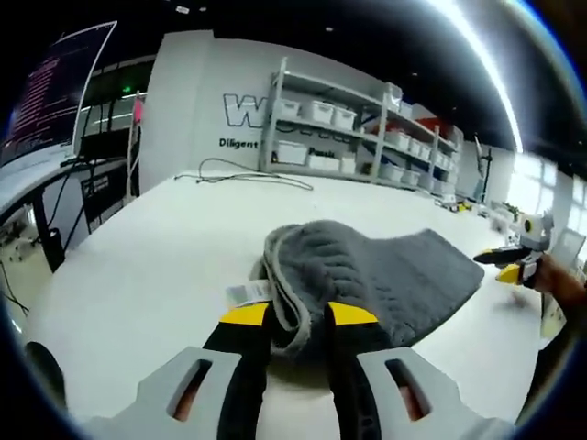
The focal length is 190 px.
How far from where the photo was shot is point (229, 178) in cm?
75.9

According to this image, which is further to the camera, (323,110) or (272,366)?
(323,110)

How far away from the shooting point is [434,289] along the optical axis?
0.586ft

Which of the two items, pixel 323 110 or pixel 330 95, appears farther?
pixel 330 95

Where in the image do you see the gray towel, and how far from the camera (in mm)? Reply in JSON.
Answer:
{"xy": [385, 275], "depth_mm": 192}

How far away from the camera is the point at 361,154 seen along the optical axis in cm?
298.6

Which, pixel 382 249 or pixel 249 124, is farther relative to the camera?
pixel 249 124

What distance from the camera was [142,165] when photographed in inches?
81.05

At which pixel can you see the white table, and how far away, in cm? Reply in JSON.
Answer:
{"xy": [138, 275], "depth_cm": 15.8}

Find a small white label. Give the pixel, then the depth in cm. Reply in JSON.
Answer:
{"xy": [249, 292], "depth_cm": 17.9}

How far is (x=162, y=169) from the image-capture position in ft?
7.197

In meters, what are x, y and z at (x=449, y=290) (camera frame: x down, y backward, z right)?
(0.089, -0.176, 0.192)

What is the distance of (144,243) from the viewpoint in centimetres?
21.9

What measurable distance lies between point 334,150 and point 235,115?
156.6 centimetres

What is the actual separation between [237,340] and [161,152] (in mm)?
2932

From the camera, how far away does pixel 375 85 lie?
271.0 cm

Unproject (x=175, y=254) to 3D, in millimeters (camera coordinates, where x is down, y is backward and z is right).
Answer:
(46, -216, -159)

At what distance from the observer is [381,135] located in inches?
92.85

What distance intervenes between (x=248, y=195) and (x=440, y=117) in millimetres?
5165

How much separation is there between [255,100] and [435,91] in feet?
11.507
